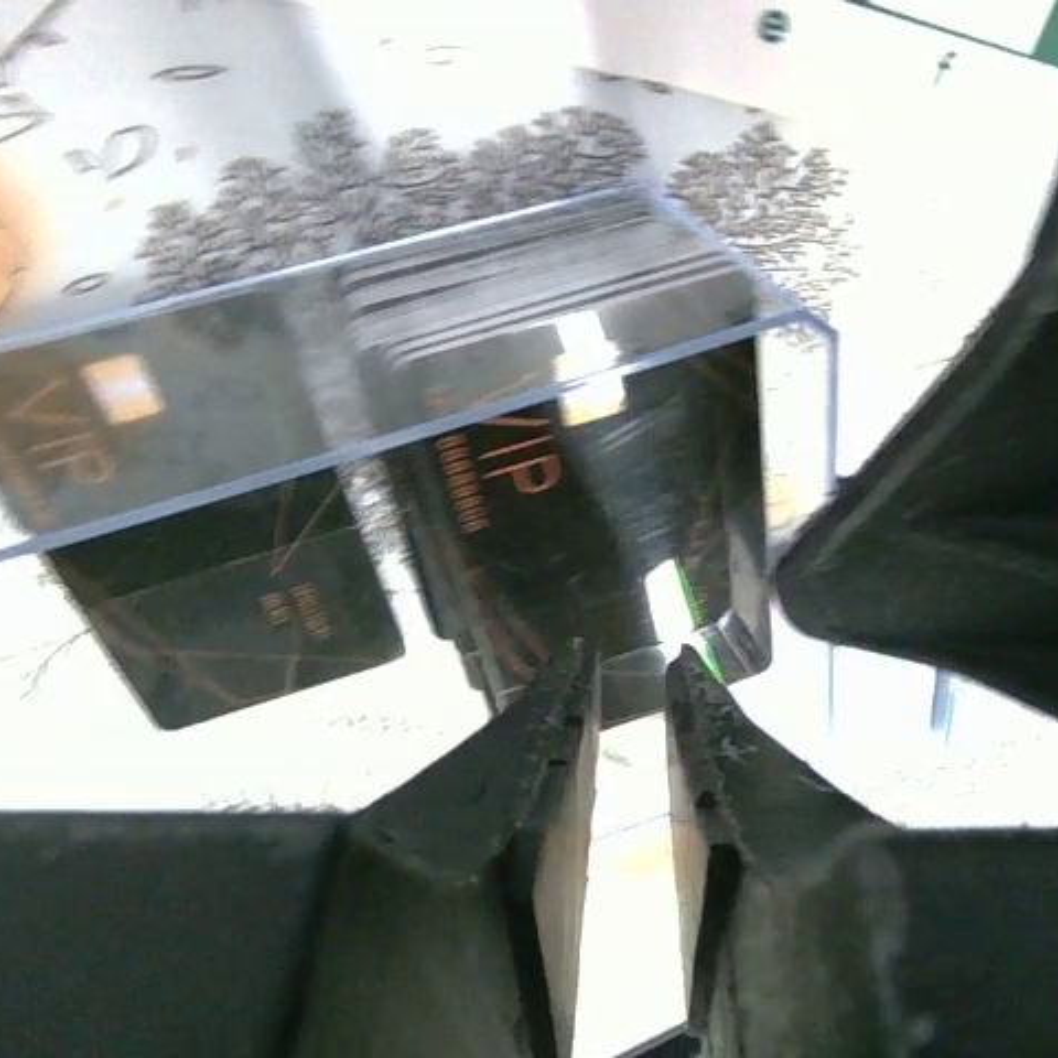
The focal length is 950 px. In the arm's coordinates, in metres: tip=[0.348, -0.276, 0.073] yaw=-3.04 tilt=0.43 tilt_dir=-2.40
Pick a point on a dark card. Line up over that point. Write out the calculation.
Dark card: pixel (230, 594)
Going straight down, the gripper lands at: (592, 591)
Error right in the picture ≈ -0.062 m
Error up in the picture ≈ -0.013 m
Picture right, in the arm's axes = (cos(yaw), sin(yaw)) = (cos(-3.04), sin(-3.04)) = (-0.995, -0.101)
Picture up, in the arm's axes = (-sin(yaw), cos(yaw)) = (0.101, -0.995)
Move = error right × picture right + error up × picture up = -0.062 × (-0.995, -0.101) + (-0.013) × (0.101, -0.995) = (0.060, 0.019) m
Goal = tip + move = (0.348, -0.276) + (0.060, 0.019) = (0.408, -0.257) m
Length of the move = √(0.060² + 0.019²) = 0.063 m
Already lined up (within 0.02 m)? 0.063 ≥ 0.02, so no
